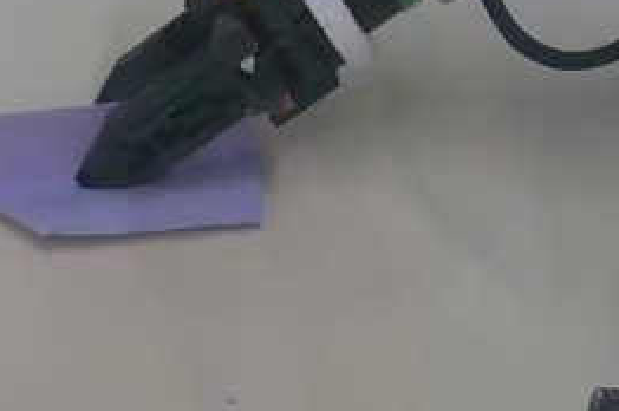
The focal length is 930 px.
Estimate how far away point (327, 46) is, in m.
0.306
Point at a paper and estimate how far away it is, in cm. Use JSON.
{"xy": [10, 161], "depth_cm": 35.8}
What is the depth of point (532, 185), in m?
0.342
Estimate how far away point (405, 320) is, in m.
0.304
